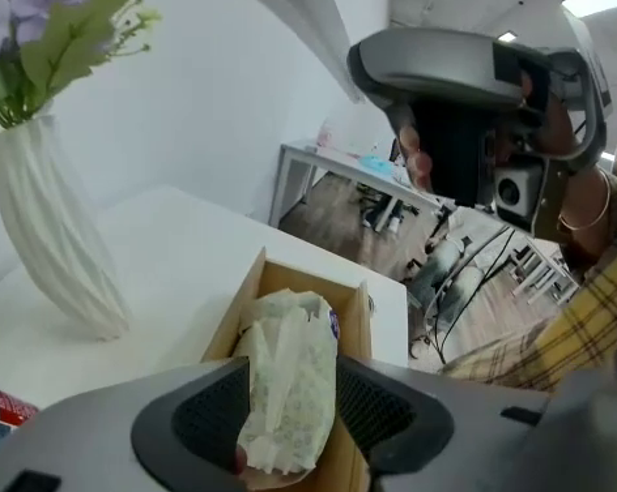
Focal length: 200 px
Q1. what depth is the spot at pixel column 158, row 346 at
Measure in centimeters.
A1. 17.3 cm.

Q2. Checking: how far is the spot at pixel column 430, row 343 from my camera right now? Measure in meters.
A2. 1.174 m.

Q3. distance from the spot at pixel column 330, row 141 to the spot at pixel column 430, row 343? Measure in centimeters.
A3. 161.7 cm.

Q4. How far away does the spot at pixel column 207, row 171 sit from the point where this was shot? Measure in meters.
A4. 0.604 m.

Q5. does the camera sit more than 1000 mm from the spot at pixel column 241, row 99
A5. No.

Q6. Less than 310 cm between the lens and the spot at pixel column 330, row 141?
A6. Yes.

